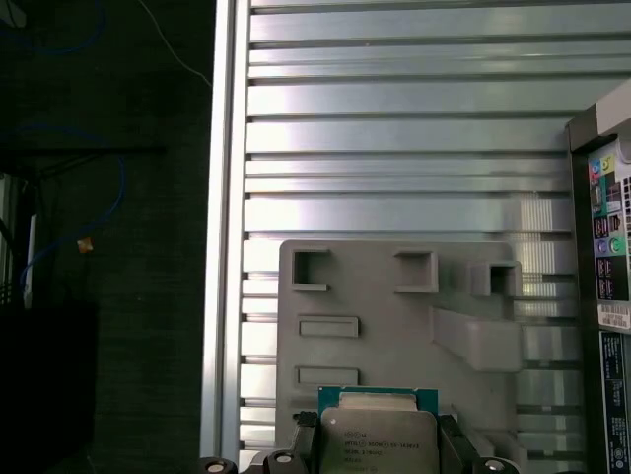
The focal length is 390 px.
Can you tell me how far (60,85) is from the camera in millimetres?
1372

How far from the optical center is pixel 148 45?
1.36m

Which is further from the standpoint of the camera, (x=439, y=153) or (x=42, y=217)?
(x=42, y=217)

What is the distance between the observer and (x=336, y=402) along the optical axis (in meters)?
0.15

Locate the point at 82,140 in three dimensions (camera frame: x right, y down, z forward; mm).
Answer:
(-814, -356, 1349)

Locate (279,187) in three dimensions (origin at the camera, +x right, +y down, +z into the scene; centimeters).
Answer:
(-3.6, -5.6, 39.6)

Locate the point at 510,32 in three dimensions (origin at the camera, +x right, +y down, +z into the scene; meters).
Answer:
(0.197, -0.213, 0.391)

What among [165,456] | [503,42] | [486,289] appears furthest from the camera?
[165,456]

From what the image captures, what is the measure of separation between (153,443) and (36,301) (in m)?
0.61

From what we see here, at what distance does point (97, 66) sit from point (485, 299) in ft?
5.01

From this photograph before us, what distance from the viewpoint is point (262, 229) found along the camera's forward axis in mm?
395

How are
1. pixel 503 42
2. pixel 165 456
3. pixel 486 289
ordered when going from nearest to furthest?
pixel 486 289, pixel 503 42, pixel 165 456

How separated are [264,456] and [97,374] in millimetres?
1412

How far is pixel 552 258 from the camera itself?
0.37 m

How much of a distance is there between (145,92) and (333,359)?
132.3 cm

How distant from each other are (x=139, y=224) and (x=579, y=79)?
1269 millimetres

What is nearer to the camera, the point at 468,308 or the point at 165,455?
the point at 468,308

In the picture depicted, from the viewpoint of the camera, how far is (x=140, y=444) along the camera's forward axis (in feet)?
4.15

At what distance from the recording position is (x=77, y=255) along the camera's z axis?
4.298 feet

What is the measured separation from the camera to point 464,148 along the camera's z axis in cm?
38.3

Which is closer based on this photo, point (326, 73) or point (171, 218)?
point (326, 73)

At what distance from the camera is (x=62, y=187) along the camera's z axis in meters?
1.33

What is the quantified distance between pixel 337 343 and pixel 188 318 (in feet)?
3.38
